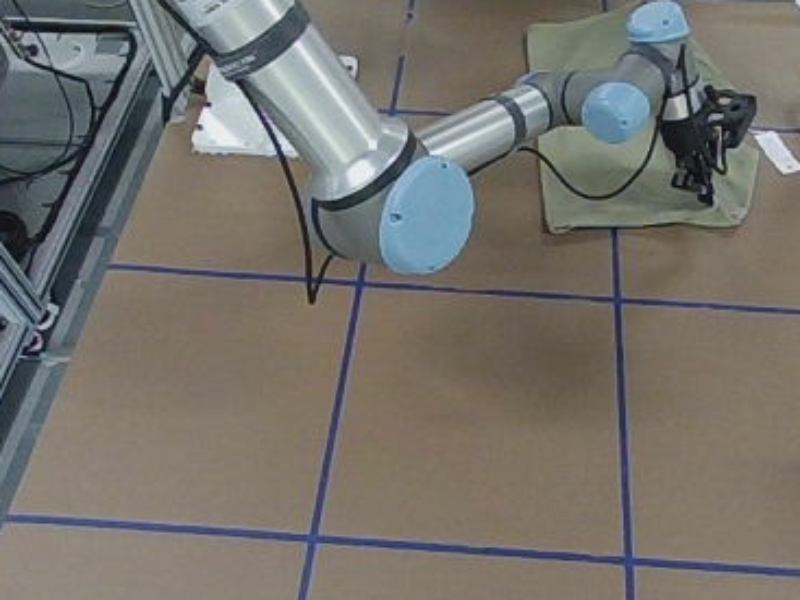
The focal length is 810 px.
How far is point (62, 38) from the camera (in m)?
2.77
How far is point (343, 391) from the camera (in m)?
1.14
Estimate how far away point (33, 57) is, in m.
2.69
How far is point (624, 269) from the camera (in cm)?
127.1
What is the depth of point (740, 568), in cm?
100.0
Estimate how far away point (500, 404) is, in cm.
112.8
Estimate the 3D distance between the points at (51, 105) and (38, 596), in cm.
198.2
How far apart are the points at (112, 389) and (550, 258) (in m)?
0.68
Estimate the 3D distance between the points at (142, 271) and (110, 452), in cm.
30.9
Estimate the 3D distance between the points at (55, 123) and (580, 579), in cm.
223.2
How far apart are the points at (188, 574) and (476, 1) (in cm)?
124.8
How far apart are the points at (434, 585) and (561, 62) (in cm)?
100.2
